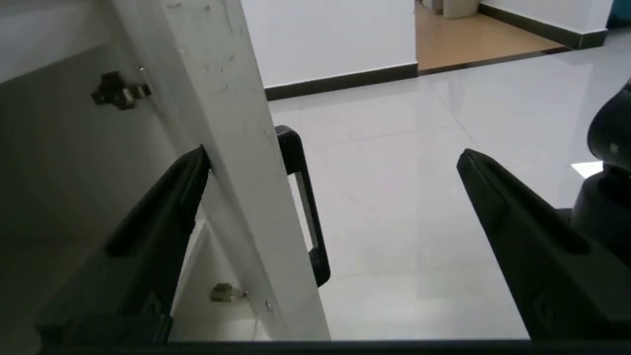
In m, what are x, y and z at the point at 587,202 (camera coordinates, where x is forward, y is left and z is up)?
(0.276, -0.235, -0.017)

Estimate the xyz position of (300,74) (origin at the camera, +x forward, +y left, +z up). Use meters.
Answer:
(1.589, 0.069, 0.535)

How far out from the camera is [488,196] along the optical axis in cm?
10.5

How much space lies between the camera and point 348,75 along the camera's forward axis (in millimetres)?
1615

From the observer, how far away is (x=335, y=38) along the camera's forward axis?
1.54 metres

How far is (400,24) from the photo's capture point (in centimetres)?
150.4

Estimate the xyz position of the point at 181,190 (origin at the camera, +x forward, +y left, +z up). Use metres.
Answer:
(0.103, 0.042, -0.002)

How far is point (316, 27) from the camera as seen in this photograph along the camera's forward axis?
4.941 feet

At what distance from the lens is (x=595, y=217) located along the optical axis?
27.0cm

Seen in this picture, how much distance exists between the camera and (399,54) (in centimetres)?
157.4

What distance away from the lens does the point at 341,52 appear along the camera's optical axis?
1568 millimetres

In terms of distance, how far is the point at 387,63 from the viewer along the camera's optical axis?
160.0cm
